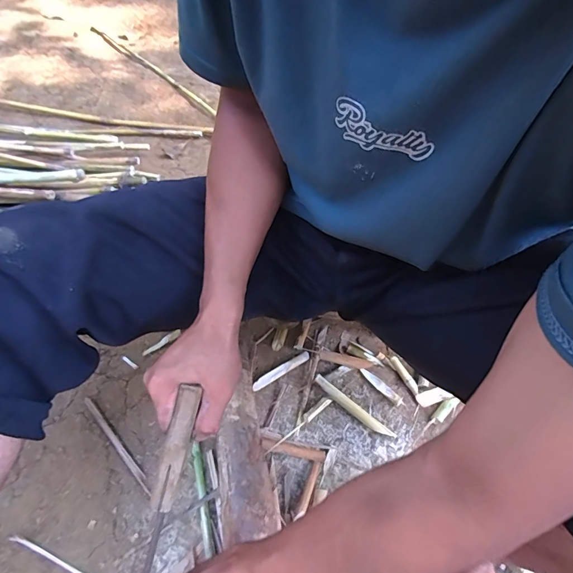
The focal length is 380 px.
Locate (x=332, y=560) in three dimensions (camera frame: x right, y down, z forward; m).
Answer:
(0.034, 0.205, 0.286)

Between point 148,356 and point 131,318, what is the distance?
237mm

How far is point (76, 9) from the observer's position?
145.1cm

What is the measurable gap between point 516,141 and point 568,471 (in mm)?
167

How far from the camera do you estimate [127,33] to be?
4.399ft

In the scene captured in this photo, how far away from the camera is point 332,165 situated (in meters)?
0.288

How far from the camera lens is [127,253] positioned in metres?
0.397

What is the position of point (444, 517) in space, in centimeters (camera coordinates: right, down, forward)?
(9.9, 14.5, 24.0)

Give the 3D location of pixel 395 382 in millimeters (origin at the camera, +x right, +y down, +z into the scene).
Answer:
(176, 155, 621)

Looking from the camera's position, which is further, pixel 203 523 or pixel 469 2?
pixel 203 523

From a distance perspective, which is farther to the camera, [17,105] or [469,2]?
[17,105]

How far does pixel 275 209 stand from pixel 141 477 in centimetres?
40.6

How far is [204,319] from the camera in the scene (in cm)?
36.8

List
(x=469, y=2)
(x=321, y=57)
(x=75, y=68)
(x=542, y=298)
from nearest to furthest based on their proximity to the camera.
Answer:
(x=469, y=2) → (x=542, y=298) → (x=321, y=57) → (x=75, y=68)

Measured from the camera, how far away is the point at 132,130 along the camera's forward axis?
3.173 feet

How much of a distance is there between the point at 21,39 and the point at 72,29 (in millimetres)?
168

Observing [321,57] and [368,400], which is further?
[368,400]

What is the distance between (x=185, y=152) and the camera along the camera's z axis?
3.079 feet

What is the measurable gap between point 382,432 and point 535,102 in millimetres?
508

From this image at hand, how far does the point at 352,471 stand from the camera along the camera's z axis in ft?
1.761

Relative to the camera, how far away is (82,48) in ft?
4.093

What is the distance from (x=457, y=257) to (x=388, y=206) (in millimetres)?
66

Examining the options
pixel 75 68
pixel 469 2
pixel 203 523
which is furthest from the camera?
pixel 75 68
